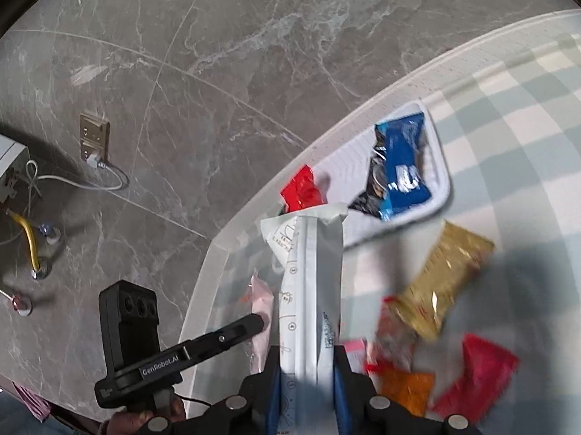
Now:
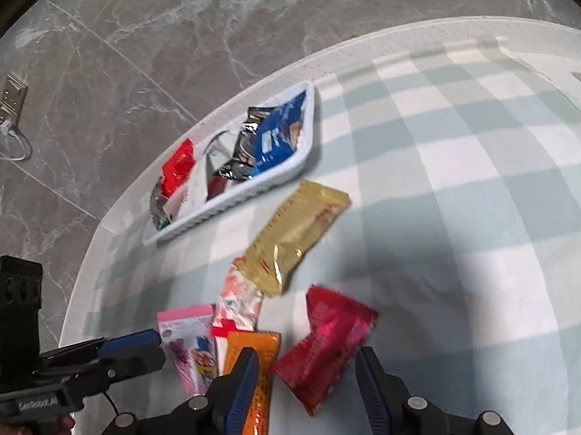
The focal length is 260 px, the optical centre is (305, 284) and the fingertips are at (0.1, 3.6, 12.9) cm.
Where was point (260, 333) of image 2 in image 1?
[417, 373]
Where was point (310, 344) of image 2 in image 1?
[464, 387]
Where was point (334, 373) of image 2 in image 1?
[484, 414]
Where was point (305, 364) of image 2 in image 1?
[461, 404]
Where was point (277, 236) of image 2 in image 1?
[433, 283]
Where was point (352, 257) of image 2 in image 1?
[498, 306]
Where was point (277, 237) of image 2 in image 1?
[434, 284]
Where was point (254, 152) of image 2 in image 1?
[387, 184]
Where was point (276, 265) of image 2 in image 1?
[435, 312]
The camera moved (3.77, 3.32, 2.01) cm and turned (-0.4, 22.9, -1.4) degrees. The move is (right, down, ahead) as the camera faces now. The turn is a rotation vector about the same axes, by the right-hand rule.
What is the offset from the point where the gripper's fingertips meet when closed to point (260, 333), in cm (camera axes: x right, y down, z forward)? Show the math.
Same point in image 1: (417, 373)
Lens distortion: too large to triangulate
Depth ≈ 17.2 cm
Right of the camera = (x − centre x) × depth ÷ focal length = (260 − 305) × 17.2 ÷ 260 = -3.0 cm
Down from the camera = (y − centre y) × depth ÷ focal length = (333 − 284) × 17.2 ÷ 260 = 3.2 cm
From the fingertips = (right, down, depth) − fingertips = (-3.0, 3.2, 17.2) − (0.1, 3.6, 12.9) = (-3.1, -0.4, 4.3) cm
Between the fingers? no
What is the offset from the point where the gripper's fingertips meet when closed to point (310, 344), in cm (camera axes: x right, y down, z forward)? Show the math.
Same point in image 1: (464, 387)
Lens distortion: too large to triangulate
Depth ≈ 13.8 cm
Right of the camera = (x − centre x) × depth ÷ focal length = (310 − 305) × 13.8 ÷ 260 = 0.3 cm
Down from the camera = (y − centre y) × depth ÷ focal length = (344 − 284) × 13.8 ÷ 260 = 3.2 cm
From the fingertips = (right, down, depth) − fingertips = (0.3, 3.2, 13.8) − (0.1, 3.6, 12.9) = (0.2, -0.4, 0.9) cm
Between the fingers? maybe
